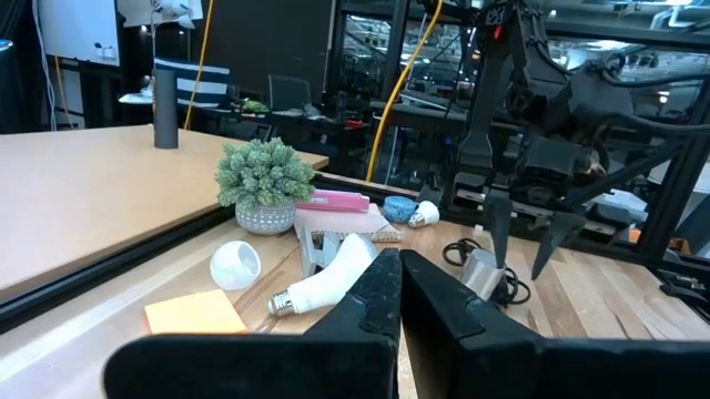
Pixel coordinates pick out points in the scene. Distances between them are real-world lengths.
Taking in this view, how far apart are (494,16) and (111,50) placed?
158.75 inches

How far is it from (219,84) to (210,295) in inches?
89.05

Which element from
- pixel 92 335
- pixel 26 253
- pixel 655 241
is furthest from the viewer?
pixel 655 241

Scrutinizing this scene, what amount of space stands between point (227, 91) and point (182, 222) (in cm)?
211.9

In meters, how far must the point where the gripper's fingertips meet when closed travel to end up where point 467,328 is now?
0.050

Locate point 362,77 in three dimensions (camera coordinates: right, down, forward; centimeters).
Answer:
(3.9, -120.9, 343.2)

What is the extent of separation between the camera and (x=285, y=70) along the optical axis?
3360 mm

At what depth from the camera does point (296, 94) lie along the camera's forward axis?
3218mm

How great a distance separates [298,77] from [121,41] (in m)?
1.782

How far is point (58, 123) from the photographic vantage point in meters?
3.651

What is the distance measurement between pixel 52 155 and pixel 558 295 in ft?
3.556

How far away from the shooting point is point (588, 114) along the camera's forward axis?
0.361m

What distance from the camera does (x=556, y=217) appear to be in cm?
38.3

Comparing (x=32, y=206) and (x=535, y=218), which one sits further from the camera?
(x=32, y=206)

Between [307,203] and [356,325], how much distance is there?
0.616 meters

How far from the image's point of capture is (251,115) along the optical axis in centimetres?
225.5

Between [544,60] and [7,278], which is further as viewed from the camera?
[544,60]

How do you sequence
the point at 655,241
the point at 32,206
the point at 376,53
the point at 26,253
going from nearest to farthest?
the point at 26,253 → the point at 32,206 → the point at 655,241 → the point at 376,53

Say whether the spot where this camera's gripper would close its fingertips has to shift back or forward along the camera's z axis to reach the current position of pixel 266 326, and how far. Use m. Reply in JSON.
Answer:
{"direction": "forward", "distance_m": 0.256}

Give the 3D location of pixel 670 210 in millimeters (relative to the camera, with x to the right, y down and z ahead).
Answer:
(555, 12, 631)

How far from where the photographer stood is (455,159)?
2.271ft

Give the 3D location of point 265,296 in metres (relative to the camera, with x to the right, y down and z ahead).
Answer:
(-0.106, 0.107, 0.413)

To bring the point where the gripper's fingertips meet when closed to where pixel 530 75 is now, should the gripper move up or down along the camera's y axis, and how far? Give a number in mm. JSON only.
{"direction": "up", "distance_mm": 185}

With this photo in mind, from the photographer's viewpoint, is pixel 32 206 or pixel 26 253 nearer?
pixel 26 253

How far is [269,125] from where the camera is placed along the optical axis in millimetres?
2261

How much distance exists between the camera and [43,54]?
3.469m

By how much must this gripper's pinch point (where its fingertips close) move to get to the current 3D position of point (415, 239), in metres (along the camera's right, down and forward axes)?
(0.089, 0.045, 0.515)
